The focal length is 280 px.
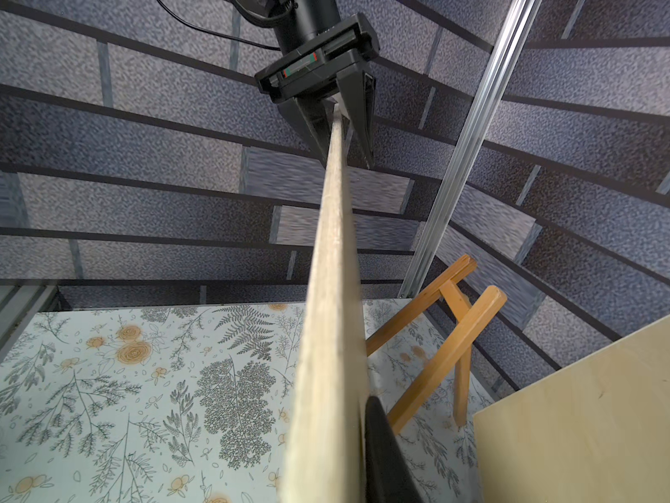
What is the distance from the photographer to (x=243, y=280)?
1.951 feet

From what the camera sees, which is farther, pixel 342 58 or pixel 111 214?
pixel 111 214

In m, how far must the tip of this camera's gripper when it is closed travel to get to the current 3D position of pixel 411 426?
0.399

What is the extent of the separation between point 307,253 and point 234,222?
0.163m

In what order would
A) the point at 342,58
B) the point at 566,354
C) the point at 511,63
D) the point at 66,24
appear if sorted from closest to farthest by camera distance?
1. the point at 342,58
2. the point at 66,24
3. the point at 566,354
4. the point at 511,63

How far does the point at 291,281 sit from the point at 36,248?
0.411 metres

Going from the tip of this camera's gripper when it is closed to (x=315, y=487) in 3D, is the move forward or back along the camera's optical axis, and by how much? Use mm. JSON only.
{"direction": "back", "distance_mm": 45}

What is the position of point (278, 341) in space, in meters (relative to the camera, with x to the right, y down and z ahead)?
(-0.097, 0.147, 0.494)

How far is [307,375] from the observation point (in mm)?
66

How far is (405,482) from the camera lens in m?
0.061

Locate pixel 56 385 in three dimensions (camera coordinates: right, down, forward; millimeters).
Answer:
(-335, 151, 353)

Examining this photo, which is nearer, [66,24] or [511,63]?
[66,24]

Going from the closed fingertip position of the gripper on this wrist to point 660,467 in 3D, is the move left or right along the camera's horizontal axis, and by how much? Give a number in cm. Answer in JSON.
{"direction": "right", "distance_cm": 26.5}

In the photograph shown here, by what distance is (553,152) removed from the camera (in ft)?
1.583

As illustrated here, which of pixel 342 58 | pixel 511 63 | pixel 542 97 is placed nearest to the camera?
pixel 342 58

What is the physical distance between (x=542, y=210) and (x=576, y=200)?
5.4 centimetres

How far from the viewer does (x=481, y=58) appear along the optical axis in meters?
0.547

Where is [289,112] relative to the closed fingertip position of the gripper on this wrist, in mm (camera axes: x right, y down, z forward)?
(-46, -168, 163)

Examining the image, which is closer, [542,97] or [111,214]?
[111,214]

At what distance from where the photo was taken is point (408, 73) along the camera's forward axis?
0.510 m

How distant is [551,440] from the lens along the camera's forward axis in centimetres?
29.9

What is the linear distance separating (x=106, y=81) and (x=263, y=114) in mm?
200

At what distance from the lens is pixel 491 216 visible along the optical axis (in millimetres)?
582

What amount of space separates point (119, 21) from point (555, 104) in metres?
0.668

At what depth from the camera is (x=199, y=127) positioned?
441 millimetres

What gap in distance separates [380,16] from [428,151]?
250 millimetres

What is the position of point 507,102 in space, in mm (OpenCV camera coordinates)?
(352, -283, 559)
